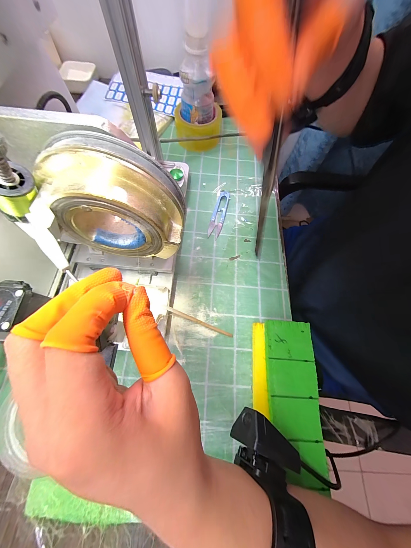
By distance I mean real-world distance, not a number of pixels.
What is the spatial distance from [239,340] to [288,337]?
2.69 inches

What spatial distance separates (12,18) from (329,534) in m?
0.519

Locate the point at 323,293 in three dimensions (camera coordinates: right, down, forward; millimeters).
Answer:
(177, 29, 282)

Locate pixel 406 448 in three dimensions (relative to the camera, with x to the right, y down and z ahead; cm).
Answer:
(29.7, 25.9, 27.8)

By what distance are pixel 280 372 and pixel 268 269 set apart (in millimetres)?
156

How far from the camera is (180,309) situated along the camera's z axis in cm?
29.6

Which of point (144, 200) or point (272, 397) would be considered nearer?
point (144, 200)

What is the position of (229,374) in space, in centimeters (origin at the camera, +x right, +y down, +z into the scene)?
(3.4, 14.1, 26.5)

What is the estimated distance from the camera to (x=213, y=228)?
1.133 feet

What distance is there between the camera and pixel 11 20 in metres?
0.173

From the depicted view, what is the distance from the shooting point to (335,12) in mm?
107

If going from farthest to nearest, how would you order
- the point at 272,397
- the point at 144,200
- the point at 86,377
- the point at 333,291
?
the point at 333,291
the point at 272,397
the point at 144,200
the point at 86,377

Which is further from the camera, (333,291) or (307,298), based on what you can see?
(307,298)

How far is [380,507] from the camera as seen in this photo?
364mm

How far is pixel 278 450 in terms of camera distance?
0.577ft

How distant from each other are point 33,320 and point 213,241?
277 millimetres

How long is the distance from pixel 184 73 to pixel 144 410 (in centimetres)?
46.2

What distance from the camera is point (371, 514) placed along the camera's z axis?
353 mm

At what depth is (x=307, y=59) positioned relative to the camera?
0.326 feet

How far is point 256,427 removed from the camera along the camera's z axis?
17.2cm

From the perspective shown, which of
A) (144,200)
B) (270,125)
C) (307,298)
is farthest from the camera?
(307,298)

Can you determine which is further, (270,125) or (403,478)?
(403,478)

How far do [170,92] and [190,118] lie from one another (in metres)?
0.166
